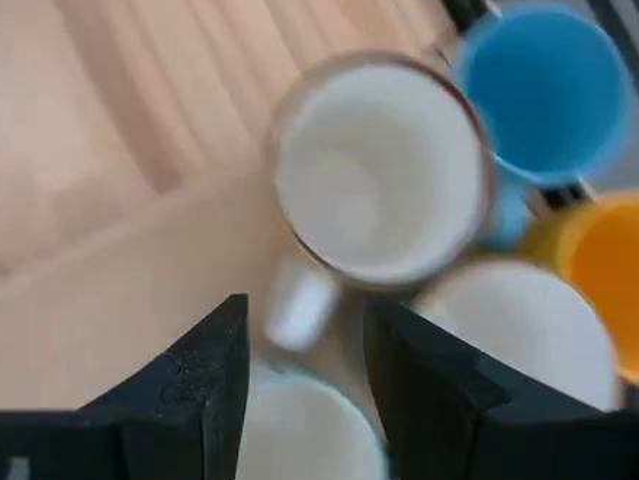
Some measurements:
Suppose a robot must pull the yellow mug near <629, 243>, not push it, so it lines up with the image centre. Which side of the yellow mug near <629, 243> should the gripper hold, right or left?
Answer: left
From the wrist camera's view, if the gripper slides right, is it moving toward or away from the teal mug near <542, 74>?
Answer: toward
